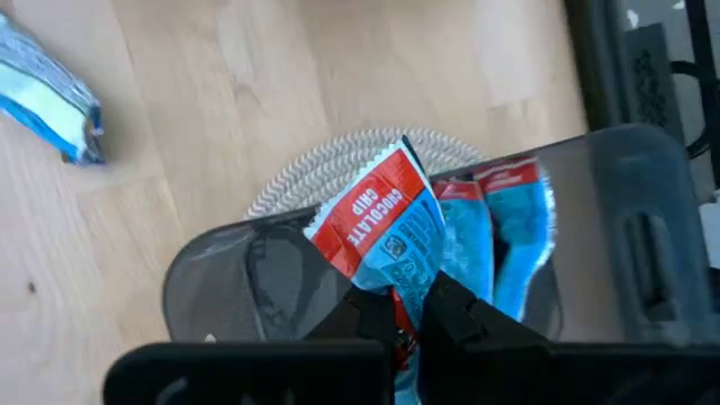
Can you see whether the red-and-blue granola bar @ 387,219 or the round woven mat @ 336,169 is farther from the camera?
The round woven mat
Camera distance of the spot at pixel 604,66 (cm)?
21.6 cm
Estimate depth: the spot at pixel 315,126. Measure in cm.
20.8 cm
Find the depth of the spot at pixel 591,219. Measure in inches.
8.8 in
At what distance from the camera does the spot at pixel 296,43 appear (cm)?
20.4 cm
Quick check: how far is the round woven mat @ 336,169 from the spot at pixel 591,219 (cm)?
16.0 cm
